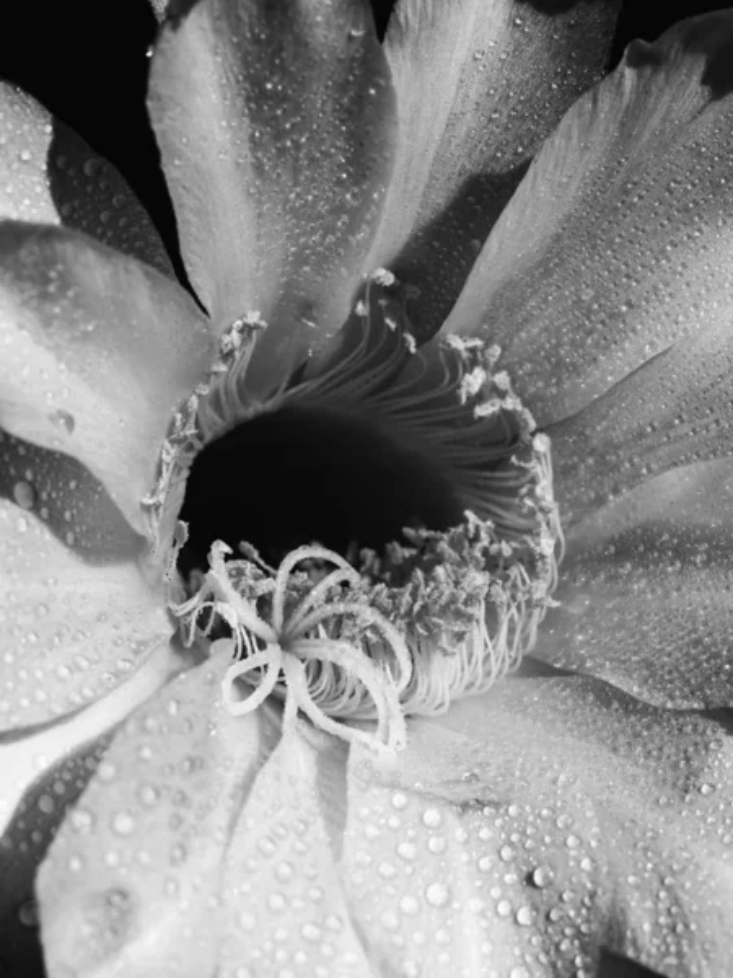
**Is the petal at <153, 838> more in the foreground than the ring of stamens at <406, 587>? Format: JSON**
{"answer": true}

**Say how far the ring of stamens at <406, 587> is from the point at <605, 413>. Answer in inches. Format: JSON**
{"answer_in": 1.1}

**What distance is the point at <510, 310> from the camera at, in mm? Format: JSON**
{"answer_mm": 191}

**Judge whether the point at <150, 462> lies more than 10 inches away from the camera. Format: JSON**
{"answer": false}

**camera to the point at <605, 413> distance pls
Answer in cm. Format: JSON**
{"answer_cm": 19.5}

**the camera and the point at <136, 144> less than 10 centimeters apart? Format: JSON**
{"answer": false}

